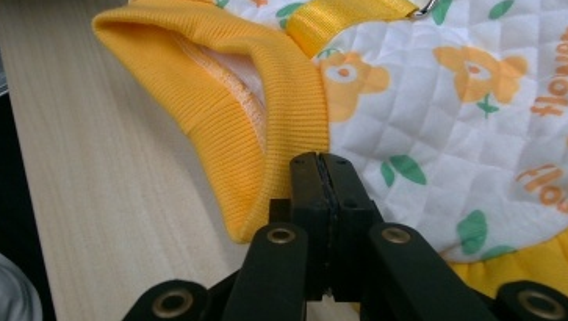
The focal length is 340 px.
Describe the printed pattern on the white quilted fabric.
orange flowers and green leaves
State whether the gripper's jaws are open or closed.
closed
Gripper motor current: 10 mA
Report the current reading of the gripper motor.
The gripper motor current is 10 mA.
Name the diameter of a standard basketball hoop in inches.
A standard basketball hoop is 18 inches in diameter.
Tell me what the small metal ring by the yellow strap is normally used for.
clipping or attaching something
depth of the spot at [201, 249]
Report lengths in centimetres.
12.3cm
